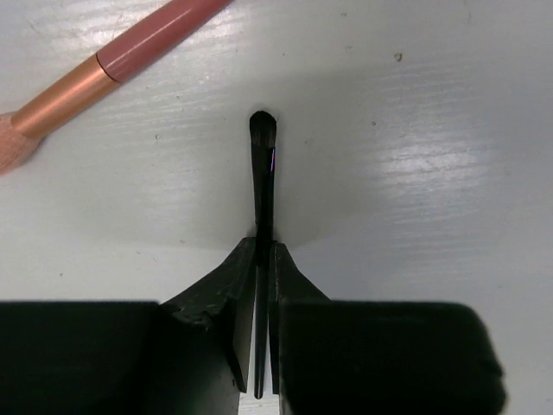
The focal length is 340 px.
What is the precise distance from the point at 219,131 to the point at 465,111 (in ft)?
0.287

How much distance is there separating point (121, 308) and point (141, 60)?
96mm

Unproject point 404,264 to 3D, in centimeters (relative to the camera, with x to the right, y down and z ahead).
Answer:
(5.9, 2.5, 15.5)

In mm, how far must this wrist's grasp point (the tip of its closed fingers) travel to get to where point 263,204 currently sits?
24

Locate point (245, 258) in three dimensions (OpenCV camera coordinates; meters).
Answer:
(-0.011, 0.016, 0.118)

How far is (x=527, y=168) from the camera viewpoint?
0.425 feet

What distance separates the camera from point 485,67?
11.1 centimetres

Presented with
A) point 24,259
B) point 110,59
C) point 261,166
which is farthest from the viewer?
point 24,259

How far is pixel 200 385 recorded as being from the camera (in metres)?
0.056

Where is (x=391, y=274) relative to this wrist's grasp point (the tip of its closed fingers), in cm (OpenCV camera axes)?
(6.0, 1.3, 1.0)

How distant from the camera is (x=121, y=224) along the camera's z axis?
0.473 ft

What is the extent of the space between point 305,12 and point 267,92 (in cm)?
2.7

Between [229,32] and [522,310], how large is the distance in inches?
7.43

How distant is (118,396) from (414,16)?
12.0 centimetres

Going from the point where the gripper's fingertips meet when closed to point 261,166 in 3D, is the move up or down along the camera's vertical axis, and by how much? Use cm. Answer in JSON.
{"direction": "up", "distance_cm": 3.3}

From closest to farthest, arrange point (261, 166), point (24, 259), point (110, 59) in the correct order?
point (110, 59)
point (261, 166)
point (24, 259)

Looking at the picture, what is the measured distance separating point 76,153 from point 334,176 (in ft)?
0.324

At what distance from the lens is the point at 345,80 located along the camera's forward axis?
11.3 centimetres

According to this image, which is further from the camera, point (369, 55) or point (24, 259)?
point (24, 259)

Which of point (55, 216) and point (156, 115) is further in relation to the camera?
point (55, 216)

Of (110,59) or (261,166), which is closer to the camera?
(110,59)

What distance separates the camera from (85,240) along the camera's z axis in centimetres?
14.9

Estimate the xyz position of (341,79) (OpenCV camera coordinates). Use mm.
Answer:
(22, -44, 113)

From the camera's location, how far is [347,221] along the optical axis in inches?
5.64

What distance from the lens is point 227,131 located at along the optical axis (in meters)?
0.123

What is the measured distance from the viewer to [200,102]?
117 mm

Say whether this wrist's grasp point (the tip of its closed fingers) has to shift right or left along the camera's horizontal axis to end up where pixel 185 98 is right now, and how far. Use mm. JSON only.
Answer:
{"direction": "left", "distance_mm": 25}
